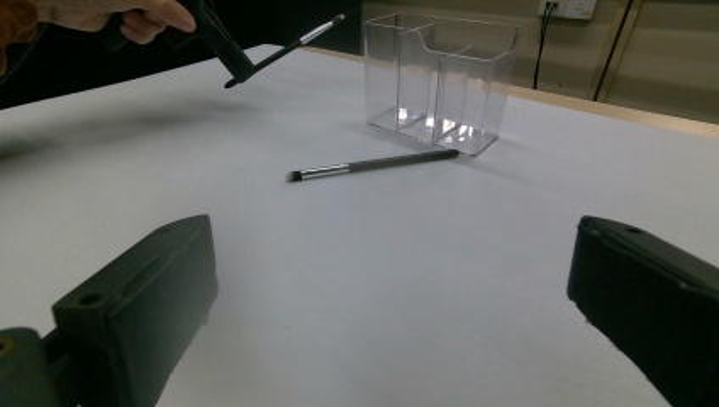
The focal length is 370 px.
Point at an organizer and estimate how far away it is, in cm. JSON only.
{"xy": [438, 58], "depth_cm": 30.4}
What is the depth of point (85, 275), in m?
0.226
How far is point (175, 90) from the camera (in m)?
0.499
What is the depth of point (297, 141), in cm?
36.7
